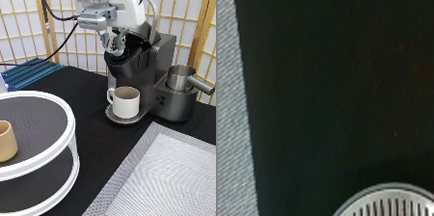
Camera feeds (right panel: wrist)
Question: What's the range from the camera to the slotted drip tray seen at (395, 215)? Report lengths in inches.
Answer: I'd estimate 13.9in.

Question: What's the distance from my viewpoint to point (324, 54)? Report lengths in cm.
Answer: The depth is 37.6cm.

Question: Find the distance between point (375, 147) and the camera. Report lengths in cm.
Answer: Somewhere near 37.7cm.

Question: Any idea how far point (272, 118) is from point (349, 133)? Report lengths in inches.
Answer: Approximately 2.7in.

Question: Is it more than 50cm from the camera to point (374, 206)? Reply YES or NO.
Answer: NO

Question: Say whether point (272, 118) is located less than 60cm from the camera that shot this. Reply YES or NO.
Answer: YES

